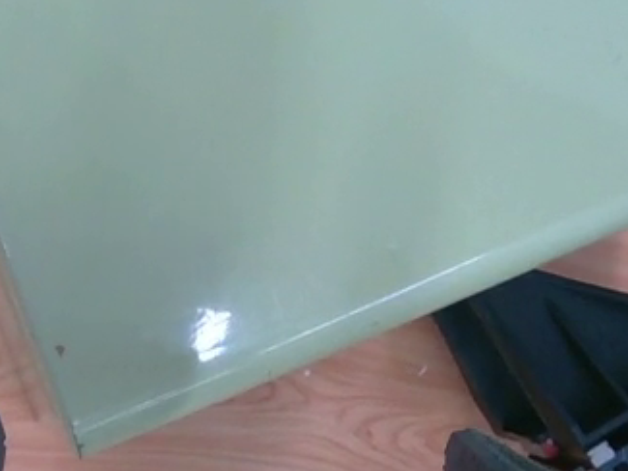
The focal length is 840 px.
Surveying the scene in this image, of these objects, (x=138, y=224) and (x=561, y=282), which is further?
(x=561, y=282)

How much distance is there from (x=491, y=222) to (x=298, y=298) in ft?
0.213

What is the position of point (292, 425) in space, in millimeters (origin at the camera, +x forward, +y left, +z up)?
(407, 11, -94)

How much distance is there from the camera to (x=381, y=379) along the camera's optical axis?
42.9cm

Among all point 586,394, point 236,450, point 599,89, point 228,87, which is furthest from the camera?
point 236,450

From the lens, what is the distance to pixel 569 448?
313 mm

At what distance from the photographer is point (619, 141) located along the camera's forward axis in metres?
0.272

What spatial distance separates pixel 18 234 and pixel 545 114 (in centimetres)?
15.7

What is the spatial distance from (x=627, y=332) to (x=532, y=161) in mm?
97

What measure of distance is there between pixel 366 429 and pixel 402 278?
0.658ft

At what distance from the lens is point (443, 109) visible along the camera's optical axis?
246mm

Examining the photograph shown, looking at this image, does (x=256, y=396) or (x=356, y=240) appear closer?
(x=356, y=240)

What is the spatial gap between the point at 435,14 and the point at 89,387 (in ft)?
0.459

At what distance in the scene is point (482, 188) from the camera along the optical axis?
251 mm

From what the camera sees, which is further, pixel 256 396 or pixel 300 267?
pixel 256 396

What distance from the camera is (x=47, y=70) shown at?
0.198 m

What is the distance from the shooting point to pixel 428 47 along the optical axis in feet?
0.801

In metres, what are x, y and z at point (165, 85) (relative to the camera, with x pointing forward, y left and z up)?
(0.211, 0.038, 0.037)

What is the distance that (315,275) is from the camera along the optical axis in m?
0.229

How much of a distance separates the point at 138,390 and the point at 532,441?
21.8cm

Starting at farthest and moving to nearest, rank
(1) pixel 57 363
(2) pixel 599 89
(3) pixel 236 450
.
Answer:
(3) pixel 236 450 > (2) pixel 599 89 > (1) pixel 57 363

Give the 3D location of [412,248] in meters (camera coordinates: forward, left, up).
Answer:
(0.241, -0.027, -0.004)

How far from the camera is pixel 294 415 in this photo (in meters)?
0.408
